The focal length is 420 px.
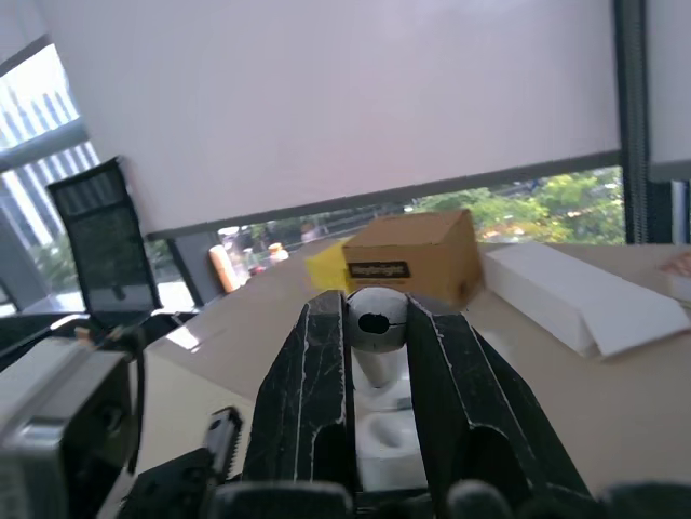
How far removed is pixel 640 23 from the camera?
55.4 cm

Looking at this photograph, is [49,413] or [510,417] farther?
[49,413]

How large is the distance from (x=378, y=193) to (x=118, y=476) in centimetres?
81.9

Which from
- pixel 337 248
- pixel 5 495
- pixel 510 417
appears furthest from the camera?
pixel 337 248

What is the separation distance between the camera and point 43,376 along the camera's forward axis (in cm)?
10.6

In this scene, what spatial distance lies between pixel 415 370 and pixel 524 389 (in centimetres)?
2.6

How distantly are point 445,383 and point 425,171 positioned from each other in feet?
2.635

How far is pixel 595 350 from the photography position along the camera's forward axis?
0.328 meters

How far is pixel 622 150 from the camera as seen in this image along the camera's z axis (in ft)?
2.084

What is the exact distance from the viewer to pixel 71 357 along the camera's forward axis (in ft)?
0.382

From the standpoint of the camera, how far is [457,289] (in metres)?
0.467

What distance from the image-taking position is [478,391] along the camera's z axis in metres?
0.063

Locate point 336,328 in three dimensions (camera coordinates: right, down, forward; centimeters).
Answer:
(-0.2, 1.2, 7.7)

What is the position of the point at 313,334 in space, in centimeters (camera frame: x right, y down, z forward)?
(-0.6, 1.3, 7.6)

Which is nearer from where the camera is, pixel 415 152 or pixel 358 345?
pixel 358 345

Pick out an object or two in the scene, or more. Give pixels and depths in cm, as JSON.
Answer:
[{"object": "earbud", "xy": [377, 338], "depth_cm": 9.5}]

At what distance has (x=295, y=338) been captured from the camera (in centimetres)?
7.6

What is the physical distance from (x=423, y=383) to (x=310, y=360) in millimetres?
24
